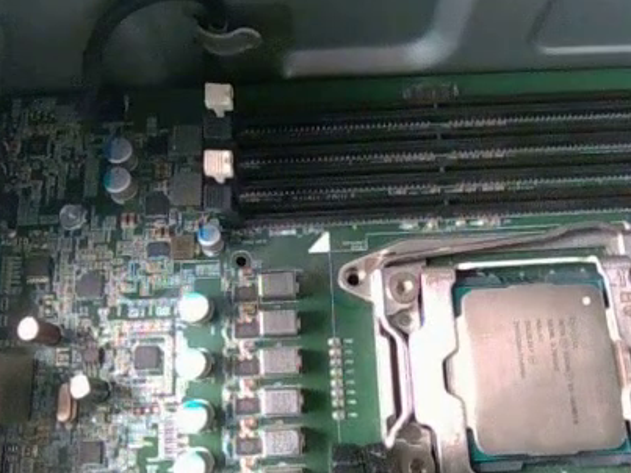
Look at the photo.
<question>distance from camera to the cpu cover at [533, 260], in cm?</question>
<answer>Approximately 17 centimetres.</answer>
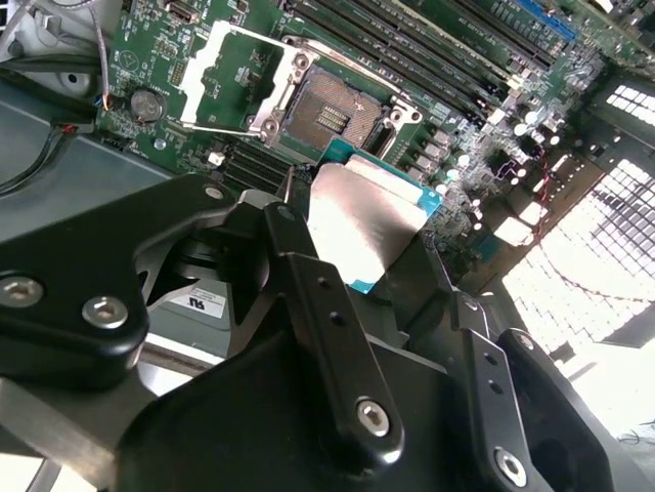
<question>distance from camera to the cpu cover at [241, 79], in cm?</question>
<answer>Approximately 26 centimetres.</answer>
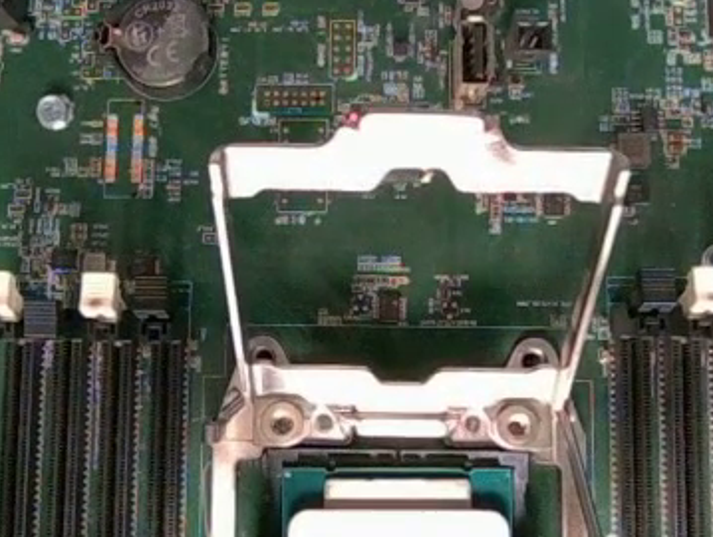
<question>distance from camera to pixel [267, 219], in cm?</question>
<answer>Approximately 17 centimetres.</answer>
